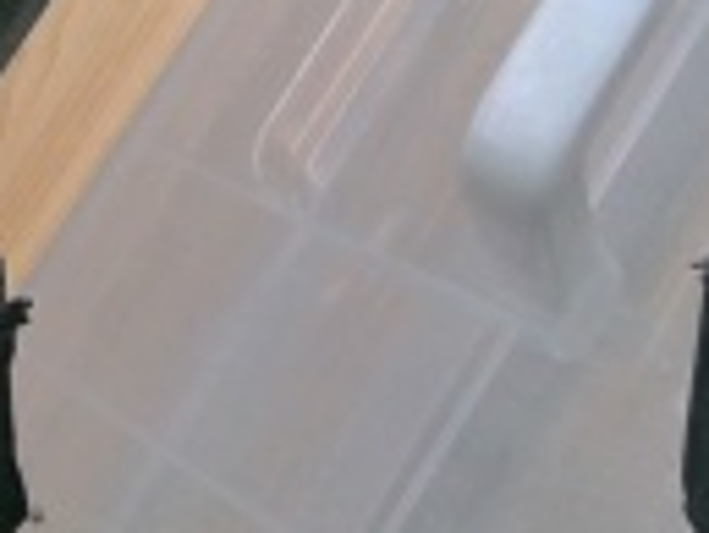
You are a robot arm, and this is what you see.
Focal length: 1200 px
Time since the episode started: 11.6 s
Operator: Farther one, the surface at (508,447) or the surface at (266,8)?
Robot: The surface at (266,8)
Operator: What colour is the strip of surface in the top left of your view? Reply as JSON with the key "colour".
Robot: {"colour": "light brown"}
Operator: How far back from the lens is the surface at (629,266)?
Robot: 36.6 centimetres
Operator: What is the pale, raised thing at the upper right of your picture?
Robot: A pale bar, perhaps a handle
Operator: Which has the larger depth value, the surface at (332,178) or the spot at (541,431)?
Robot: The surface at (332,178)
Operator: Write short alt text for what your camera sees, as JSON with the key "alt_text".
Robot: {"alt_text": "Blurry close-up of a translucent plastic object with ridges and a pale raised bar, beside a strip of wood grain"}
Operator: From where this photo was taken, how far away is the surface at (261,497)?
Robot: 39.0 centimetres
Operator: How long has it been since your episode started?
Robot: It has been 11.6 seconds since the episode started.
